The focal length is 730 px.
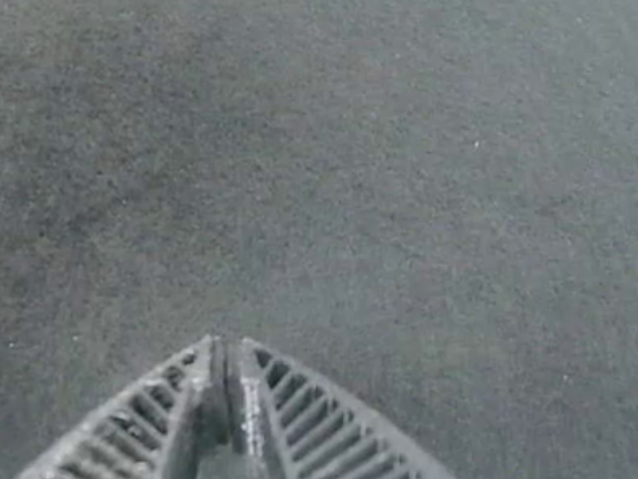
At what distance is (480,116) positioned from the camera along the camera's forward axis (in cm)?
25.7

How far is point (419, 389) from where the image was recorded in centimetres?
20.2

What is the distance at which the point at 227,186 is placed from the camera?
0.22m

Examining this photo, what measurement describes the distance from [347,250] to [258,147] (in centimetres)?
4.3

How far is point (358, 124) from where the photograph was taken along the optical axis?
0.24m

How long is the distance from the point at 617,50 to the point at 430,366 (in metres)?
0.16

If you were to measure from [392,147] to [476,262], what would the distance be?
0.05 m

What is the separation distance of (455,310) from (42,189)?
0.12 meters

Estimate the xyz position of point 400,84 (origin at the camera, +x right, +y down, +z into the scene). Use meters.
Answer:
(0.028, -0.053, 0.255)

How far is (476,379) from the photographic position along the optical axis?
0.21 meters

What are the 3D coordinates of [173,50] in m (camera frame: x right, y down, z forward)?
(-0.048, -0.062, 0.239)

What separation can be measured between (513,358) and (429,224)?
0.05 meters

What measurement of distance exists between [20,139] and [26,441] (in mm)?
88

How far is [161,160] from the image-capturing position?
0.22 metres

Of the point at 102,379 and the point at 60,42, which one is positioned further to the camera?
the point at 60,42

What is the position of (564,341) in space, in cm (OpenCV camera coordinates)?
(7.3, 3.0, 22.1)

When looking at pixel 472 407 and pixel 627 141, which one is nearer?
pixel 472 407

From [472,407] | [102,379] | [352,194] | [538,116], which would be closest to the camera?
[102,379]

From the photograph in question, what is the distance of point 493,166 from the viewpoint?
24.7cm

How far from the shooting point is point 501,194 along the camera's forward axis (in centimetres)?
24.3

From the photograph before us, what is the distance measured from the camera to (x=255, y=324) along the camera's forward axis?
19.9 centimetres

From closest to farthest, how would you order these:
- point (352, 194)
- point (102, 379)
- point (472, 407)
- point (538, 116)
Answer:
point (102, 379) < point (472, 407) < point (352, 194) < point (538, 116)

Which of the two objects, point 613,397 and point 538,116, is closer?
point 613,397
